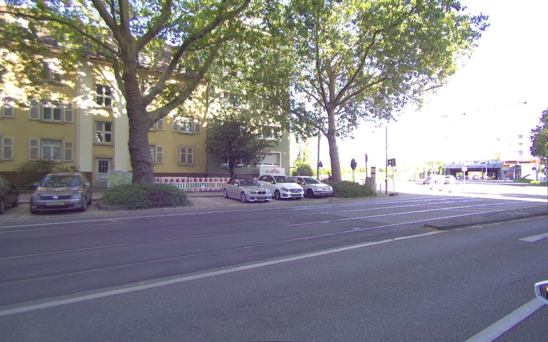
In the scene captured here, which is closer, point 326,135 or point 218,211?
point 218,211

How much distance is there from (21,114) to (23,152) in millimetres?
2655

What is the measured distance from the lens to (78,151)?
22253 millimetres

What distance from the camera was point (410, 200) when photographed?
15281mm

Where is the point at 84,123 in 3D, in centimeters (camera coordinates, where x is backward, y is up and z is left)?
(-2245, 384, 1532)

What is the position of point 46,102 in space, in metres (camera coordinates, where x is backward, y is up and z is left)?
(-21.47, 5.18, 17.56)

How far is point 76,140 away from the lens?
22.2m

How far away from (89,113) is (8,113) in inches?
191

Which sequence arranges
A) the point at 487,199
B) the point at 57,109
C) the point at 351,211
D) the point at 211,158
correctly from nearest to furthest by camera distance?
the point at 351,211
the point at 487,199
the point at 57,109
the point at 211,158

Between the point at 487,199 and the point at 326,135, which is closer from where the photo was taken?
the point at 487,199

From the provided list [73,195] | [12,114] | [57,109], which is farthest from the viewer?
[57,109]

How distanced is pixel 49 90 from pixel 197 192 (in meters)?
14.2

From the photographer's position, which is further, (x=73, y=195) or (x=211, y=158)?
(x=211, y=158)

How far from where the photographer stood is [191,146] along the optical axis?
2727 centimetres

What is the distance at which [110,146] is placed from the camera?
23.5 m

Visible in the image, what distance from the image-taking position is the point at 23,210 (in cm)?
1132

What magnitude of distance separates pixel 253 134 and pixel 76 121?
1477cm

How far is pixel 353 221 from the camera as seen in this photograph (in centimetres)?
843

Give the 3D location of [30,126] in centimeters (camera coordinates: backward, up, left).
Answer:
(-2083, 330, 1817)

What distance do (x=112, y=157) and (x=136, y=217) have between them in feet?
57.7

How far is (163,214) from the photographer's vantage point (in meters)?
9.68

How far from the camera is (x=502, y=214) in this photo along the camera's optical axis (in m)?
9.43

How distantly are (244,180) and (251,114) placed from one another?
13.0 m
